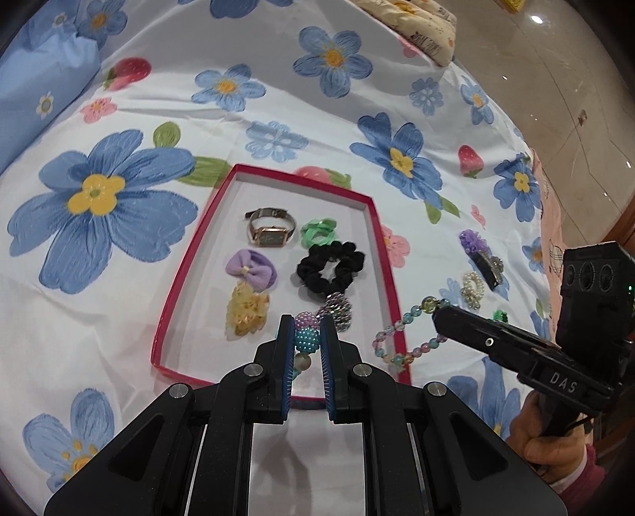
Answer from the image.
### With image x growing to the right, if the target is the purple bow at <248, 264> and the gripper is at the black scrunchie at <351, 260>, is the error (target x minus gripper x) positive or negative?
negative

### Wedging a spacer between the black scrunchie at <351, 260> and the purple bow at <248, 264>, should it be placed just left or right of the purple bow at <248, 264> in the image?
right

